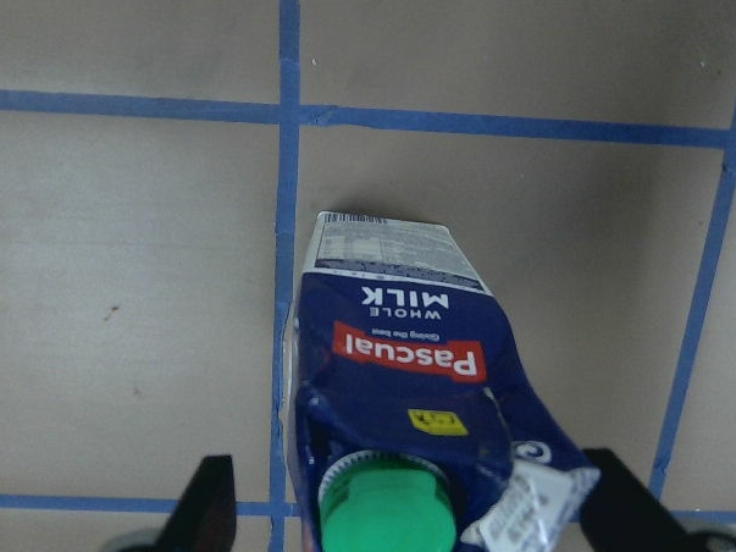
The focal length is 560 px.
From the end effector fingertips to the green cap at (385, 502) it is 3.6 centimetres.
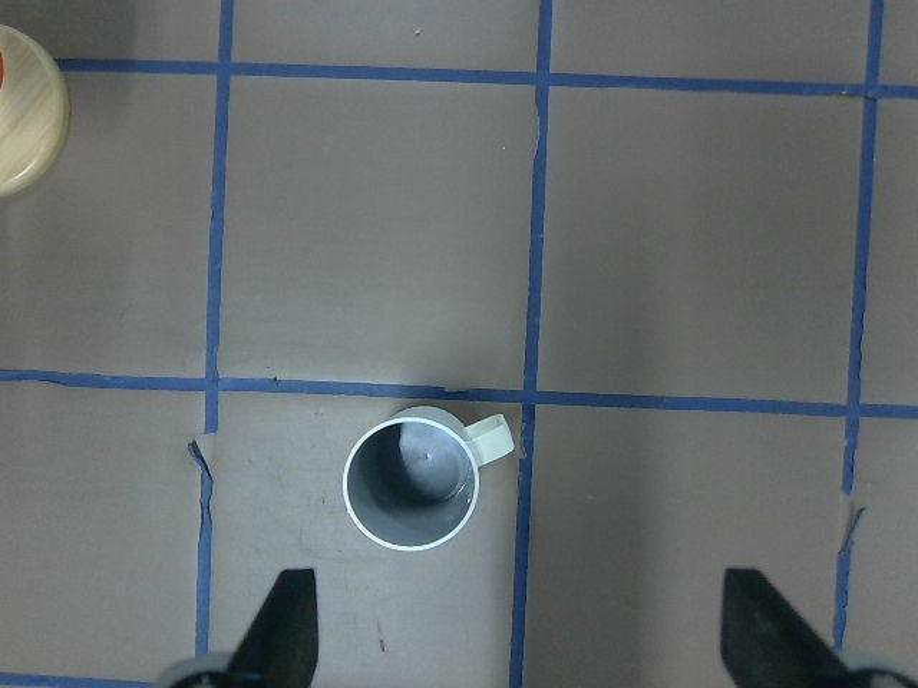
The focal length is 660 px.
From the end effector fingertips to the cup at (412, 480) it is 35.0 centimetres.
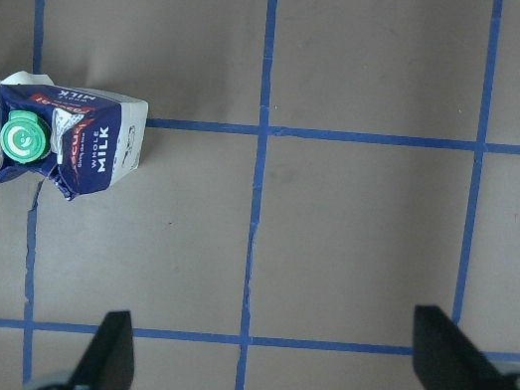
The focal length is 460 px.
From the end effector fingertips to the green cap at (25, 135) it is 21.9 centimetres.
